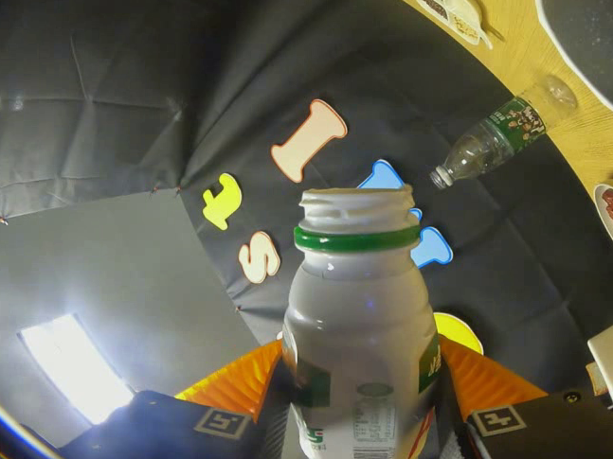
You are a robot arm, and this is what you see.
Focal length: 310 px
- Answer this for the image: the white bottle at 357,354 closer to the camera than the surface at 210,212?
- yes
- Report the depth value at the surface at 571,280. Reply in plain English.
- Somewhere near 49.0 centimetres.
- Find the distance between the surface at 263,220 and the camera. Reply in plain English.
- Somewhere near 108.1 centimetres.
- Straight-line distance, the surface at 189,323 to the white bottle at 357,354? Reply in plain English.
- Best guess: 139.5 centimetres.
